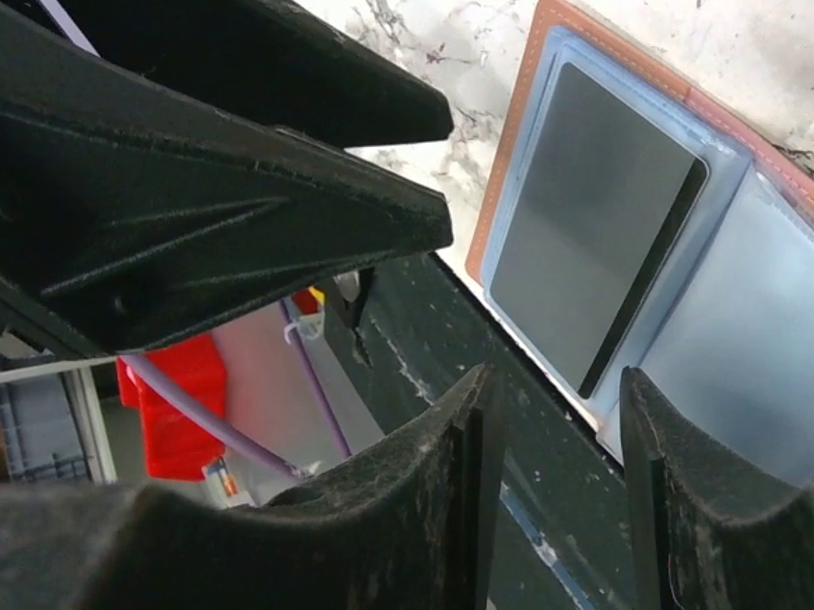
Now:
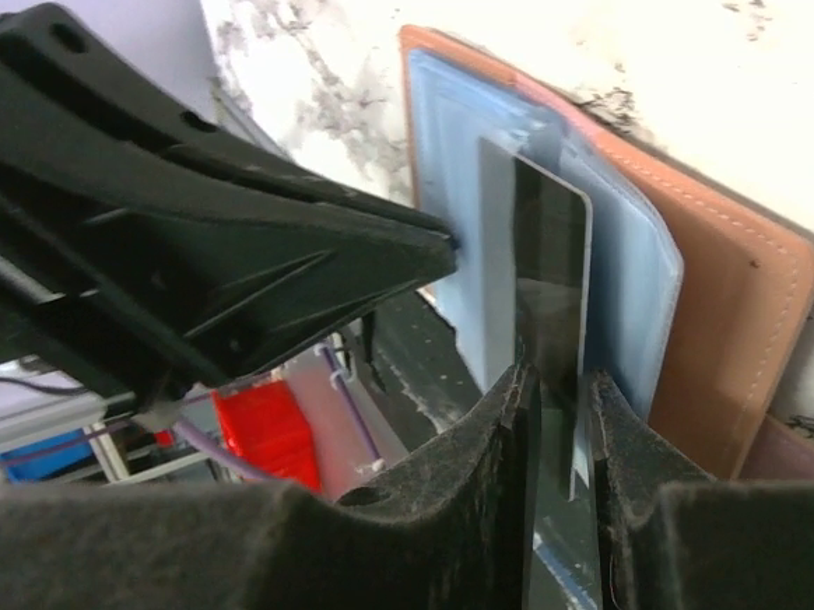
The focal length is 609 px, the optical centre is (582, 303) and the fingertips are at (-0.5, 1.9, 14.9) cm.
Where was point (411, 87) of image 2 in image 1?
[541, 62]
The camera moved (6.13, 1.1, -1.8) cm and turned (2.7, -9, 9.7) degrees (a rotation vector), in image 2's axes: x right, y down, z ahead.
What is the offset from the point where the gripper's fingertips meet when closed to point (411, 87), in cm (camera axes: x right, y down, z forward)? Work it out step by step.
In image 1: (541, 62)
Lens distortion: small
With the camera's turn undone = (541, 62) rotated by (-2.7, 9, -9.7) degrees = (599, 97)
Disparity in x = 599 − 411 = 188 px
Pixels from centre = 599 − 582 = 17 px
Depth = (focal length × move right − pixels from centre × move ahead) / disparity = (609 × 6.13 − 17 × (-1.8)) / 188 = (3733.17 − (-30.6)) / 188 = 3763.77 / 188 = 20.0 cm
Right of the camera = (x − centre x) × depth / focal length = (411 − 582) × 20.0 / 609 = -5.6 cm
Down from the camera = (y − centre y) × depth / focal length = (87 − 303) × 20.0 / 609 = -7.1 cm
From the fingertips = (right, down, depth) − fingertips = (-5.6, -7.1, 20.0) − (-0.5, 1.9, 14.9) = (-5.1, -9.0, 5.1) cm
If I closed now, would that point be between the fingertips? no
